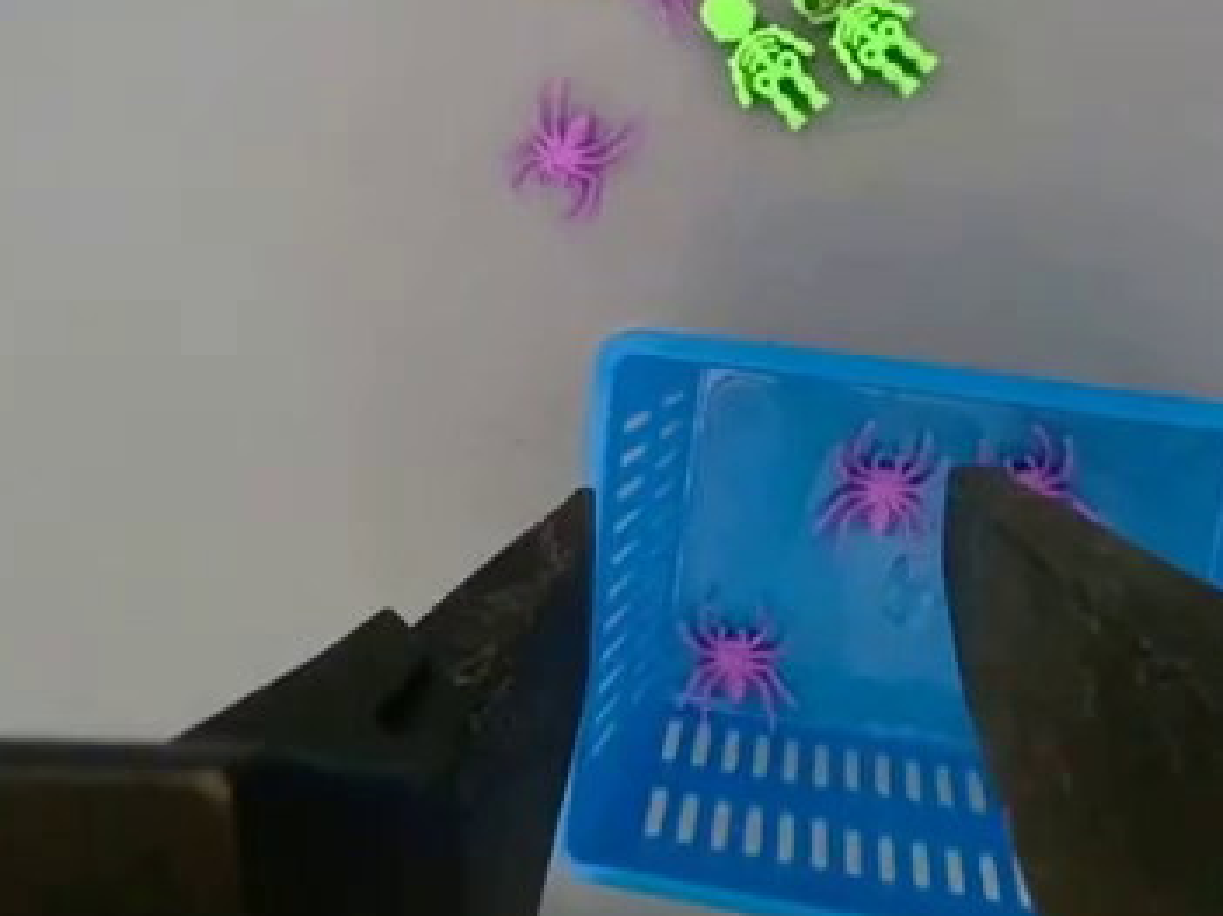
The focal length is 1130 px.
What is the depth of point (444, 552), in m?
0.282
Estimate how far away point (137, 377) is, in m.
0.287
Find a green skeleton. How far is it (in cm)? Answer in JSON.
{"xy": [872, 36], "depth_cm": 24.0}
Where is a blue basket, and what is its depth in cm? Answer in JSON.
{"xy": [817, 816], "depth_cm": 24.7}
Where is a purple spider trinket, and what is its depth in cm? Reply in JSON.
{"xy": [879, 499], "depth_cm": 26.2}
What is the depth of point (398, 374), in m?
0.277
